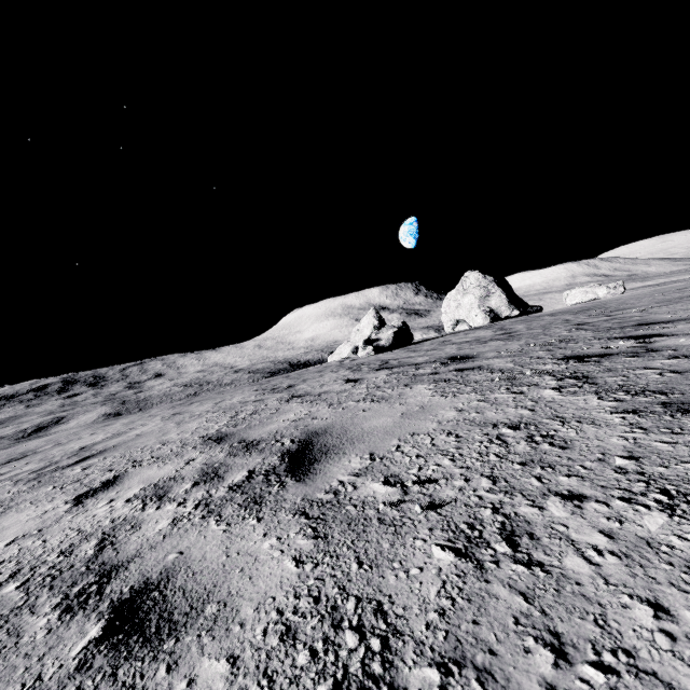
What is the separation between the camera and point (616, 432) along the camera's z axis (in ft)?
5.50

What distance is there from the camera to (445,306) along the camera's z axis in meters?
32.3

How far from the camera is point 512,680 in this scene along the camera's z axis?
2.39ft

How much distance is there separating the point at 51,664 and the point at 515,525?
153 cm

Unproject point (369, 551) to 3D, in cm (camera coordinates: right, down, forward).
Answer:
(9, 74, 124)

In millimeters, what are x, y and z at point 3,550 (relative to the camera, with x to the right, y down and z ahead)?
(-2077, 1250, 2100)

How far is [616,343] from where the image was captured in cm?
399

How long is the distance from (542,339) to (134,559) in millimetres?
6215

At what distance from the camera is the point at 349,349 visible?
34.2 m

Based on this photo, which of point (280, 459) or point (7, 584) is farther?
point (280, 459)

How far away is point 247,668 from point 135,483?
2.49 meters

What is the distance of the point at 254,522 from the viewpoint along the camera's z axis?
1631 mm

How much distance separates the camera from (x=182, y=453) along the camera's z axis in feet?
11.7

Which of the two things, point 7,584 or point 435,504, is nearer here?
point 435,504

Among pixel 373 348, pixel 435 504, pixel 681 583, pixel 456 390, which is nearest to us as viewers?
pixel 681 583

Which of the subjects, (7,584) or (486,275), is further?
(486,275)

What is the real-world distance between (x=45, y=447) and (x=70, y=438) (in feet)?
3.20

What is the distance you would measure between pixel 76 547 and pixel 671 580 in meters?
2.54

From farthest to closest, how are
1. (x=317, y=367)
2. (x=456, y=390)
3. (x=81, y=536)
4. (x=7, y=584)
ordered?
(x=317, y=367), (x=456, y=390), (x=81, y=536), (x=7, y=584)

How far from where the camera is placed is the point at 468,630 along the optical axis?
2.82 feet

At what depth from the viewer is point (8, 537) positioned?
232 centimetres

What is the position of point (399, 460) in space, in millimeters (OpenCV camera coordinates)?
(310, 661, 1967)

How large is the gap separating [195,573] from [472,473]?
4.09ft
